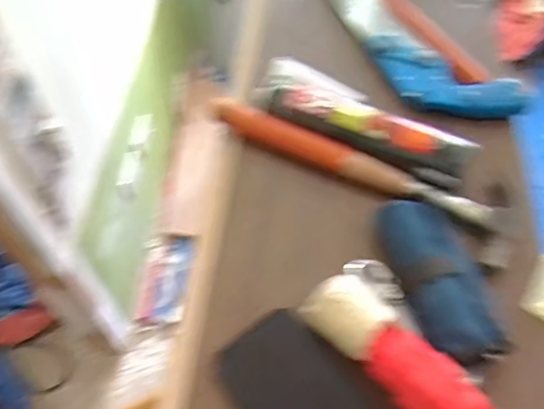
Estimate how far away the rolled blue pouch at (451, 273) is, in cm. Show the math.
Edge pixels: (395, 200), (478, 363)
Physical size parallel to the image plane ≈ 15.6 cm
Size in the image = √((478 - 395)² + (363 - 200)²) = 183 px
Focal length ≈ 520 px
Distance = focal length · physical size / size in the image = 520 · 15.6 / 183 = 44.3 cm
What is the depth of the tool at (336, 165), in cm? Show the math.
Edge pixels: (209, 106), (497, 224)
Physical size parallel to the image plane ≈ 31.1 cm
Size in the image = √((497 - 209)² + (224 - 106)²) = 311 px
Distance = focal length · physical size / size in the image = 520 · 31.1 / 311 = 52.0 cm
